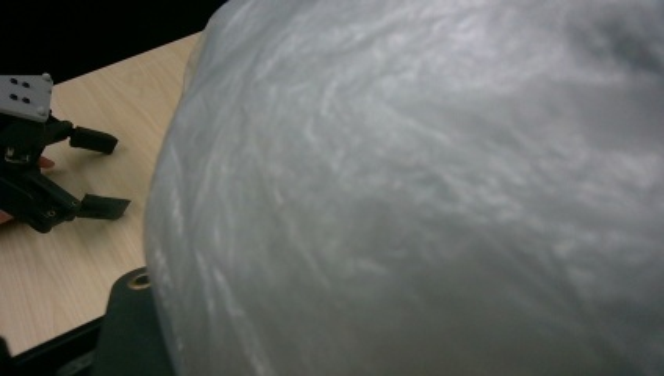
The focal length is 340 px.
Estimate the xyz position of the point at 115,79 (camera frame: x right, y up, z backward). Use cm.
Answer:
(-29.9, 15.0, -46.8)

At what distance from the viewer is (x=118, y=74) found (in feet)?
1.555

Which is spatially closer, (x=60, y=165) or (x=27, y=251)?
(x=27, y=251)

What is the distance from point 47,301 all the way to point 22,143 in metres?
0.134

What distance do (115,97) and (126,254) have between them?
241mm

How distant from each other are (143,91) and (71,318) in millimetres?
298

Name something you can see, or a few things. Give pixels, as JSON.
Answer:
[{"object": "bag", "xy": [429, 195]}]

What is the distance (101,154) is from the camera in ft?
1.277

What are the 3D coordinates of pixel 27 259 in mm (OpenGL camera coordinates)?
(-279, -66, -310)

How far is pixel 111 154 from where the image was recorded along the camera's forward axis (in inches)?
15.36

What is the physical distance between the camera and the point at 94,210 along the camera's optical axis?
30.6 centimetres

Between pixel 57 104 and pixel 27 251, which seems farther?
pixel 57 104

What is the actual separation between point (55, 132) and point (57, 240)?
0.353 ft

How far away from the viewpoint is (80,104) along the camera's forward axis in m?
0.436

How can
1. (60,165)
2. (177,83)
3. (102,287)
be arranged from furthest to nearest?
(177,83), (60,165), (102,287)

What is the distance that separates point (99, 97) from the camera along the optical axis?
44.4 centimetres

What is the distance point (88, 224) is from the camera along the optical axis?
33.3 centimetres

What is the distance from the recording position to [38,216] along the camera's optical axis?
0.274 metres
